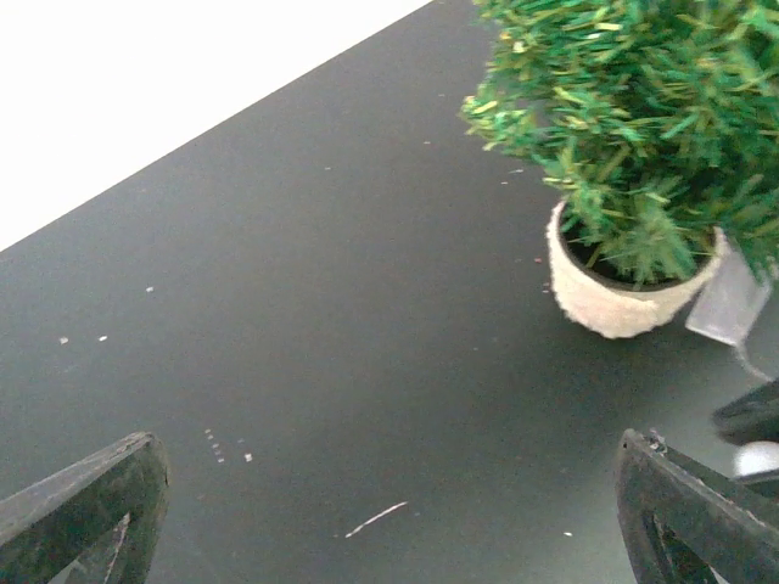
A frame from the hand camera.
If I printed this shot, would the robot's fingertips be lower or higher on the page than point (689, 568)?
higher

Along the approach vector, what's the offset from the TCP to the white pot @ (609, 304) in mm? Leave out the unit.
201

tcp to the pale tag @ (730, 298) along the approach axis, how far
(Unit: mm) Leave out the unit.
208

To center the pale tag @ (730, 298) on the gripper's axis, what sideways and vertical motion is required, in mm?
right 218, down 63

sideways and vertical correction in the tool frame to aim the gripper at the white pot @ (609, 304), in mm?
right 135, down 65

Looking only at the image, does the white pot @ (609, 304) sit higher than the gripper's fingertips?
yes

